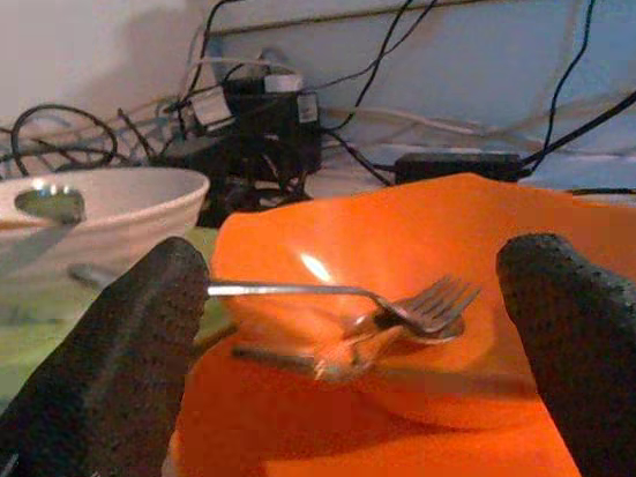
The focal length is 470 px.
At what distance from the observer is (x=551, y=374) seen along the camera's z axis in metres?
0.08

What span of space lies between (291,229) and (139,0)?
53.5 centimetres

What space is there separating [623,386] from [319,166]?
0.56 metres

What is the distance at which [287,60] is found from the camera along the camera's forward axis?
640 millimetres

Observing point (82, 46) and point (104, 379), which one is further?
point (82, 46)

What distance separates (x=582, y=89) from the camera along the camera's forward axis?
1.437 feet

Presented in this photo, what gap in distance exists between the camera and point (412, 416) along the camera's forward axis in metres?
0.16

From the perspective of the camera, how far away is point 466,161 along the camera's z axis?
48.5cm

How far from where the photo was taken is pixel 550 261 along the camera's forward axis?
85 millimetres

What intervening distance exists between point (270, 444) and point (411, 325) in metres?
0.08

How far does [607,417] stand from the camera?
6.7 centimetres

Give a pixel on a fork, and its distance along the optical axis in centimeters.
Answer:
(412, 308), 21.6 centimeters

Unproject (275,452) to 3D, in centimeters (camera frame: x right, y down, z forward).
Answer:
(-1.4, 7.0, 15.3)

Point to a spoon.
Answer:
(46, 199)

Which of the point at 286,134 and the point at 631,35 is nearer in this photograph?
the point at 631,35

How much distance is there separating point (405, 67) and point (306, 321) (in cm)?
42.7

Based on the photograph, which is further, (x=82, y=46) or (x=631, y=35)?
(x=82, y=46)

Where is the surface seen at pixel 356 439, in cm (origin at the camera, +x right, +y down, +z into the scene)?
(1.3, 6.8, 15.9)

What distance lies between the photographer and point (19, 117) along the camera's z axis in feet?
1.67
